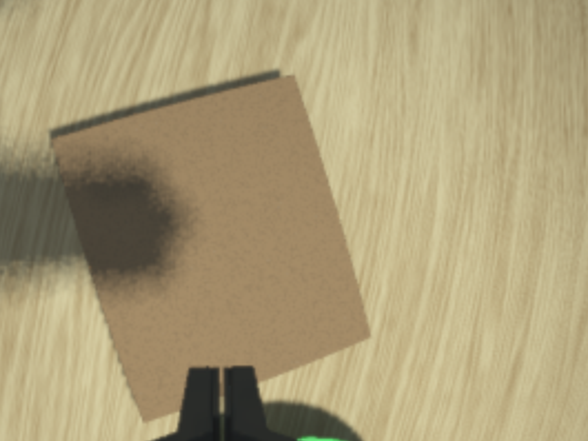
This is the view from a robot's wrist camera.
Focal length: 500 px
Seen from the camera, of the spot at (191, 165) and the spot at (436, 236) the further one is the spot at (436, 236).
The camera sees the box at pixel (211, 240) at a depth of 29.0 centimetres.
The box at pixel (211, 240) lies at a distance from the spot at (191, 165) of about 4.6 centimetres.
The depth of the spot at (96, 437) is 28.4 centimetres.
